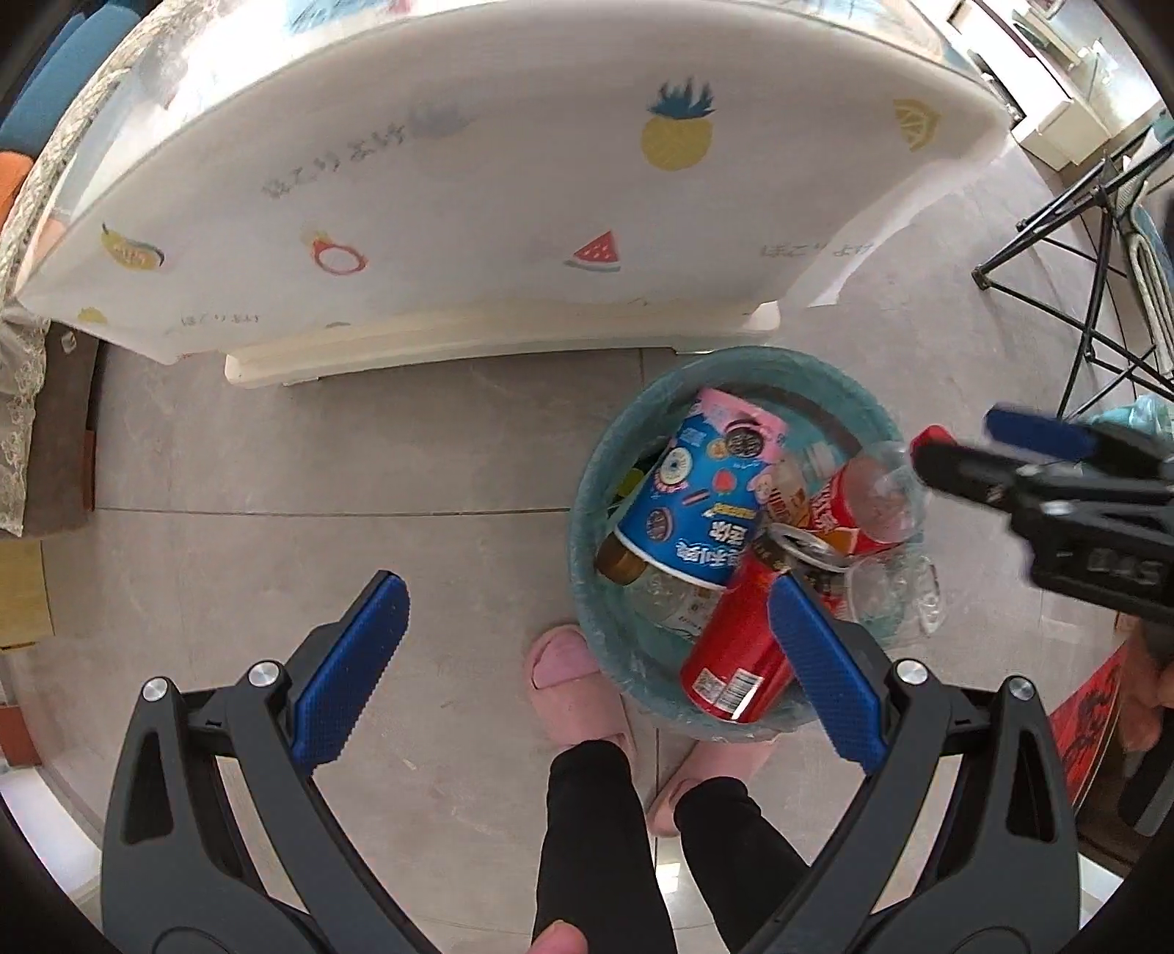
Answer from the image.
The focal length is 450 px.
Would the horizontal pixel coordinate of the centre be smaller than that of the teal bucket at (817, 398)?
yes
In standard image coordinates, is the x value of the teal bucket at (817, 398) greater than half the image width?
yes
